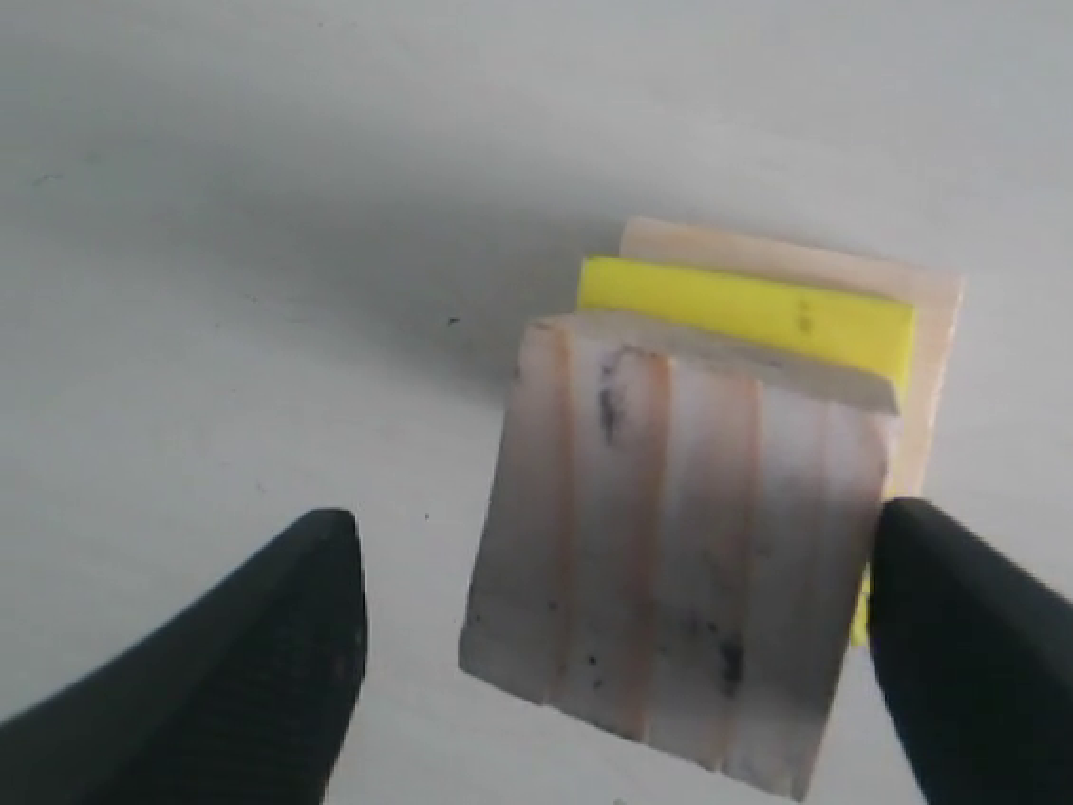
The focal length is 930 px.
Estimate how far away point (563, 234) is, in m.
0.32
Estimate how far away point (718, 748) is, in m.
0.11
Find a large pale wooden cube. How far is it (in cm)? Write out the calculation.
Location: (680, 519)
Edge pixels: (489, 502), (857, 591)
Span in pixels = √((857 - 489)² + (591 - 502)²) = 379 px
Physical span ≈ 4.7 cm
Distance from the camera = focal length × physical span / span in pixels = 930 × 4.7 / 379 = 11.5 cm
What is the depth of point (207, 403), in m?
0.36
